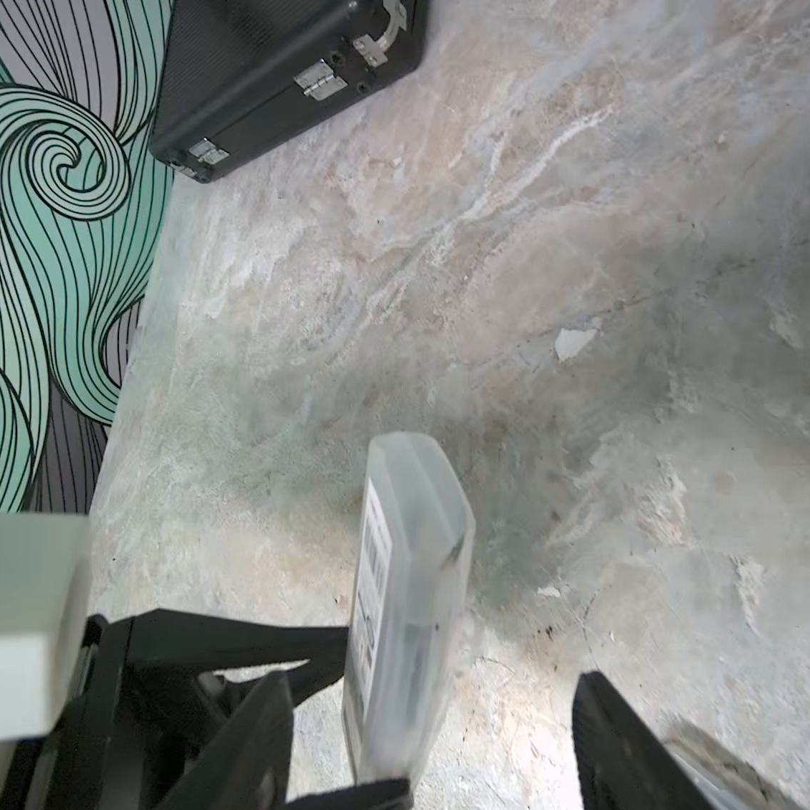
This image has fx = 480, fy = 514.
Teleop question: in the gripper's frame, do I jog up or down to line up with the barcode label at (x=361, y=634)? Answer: Down
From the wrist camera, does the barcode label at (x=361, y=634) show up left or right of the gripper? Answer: Left
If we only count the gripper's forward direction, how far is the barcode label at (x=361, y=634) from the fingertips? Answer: 41 mm
